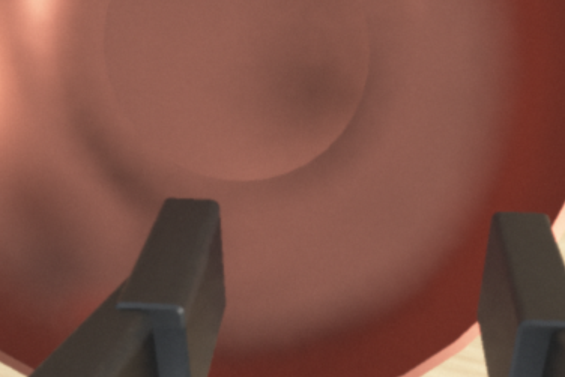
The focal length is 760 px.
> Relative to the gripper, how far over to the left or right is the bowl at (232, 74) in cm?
3.8 to the left
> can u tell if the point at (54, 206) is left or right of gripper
left
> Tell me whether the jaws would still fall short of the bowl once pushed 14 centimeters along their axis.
Nope.
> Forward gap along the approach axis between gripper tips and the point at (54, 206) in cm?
7.9
